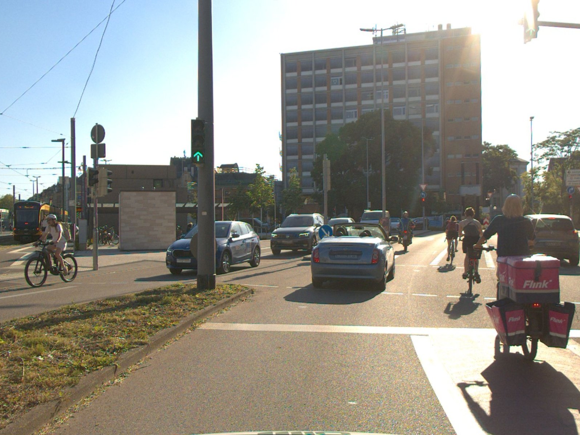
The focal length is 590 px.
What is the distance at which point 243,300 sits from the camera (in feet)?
35.5

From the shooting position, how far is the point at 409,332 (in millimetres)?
8055

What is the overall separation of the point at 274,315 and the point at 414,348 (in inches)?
113

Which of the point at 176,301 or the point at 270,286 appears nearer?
the point at 176,301

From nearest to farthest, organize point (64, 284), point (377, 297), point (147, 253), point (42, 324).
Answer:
point (42, 324) < point (377, 297) < point (64, 284) < point (147, 253)

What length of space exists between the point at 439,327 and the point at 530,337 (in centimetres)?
186

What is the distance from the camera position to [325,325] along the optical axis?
335 inches

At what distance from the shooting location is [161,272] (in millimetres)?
17726

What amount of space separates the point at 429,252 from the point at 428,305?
15.6 metres

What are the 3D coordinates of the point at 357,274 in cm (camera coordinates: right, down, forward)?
(141, 112, 1219)

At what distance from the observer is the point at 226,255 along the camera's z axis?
54.2 ft

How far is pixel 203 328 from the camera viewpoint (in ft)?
26.7

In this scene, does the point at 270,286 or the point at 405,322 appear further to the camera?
the point at 270,286

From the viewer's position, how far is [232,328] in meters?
8.14

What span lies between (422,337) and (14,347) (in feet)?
16.3

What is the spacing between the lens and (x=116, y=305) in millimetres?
9100

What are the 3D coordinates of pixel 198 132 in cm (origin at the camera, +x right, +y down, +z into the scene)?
(-175, -154, 1106)

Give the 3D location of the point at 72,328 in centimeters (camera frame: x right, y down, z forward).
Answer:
(-266, 129, 709)

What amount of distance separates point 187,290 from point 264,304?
5.35ft

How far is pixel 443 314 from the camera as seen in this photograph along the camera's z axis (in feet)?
31.6

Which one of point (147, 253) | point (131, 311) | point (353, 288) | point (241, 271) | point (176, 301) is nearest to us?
point (131, 311)

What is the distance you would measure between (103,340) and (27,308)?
4069 millimetres

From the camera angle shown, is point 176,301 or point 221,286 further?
point 221,286
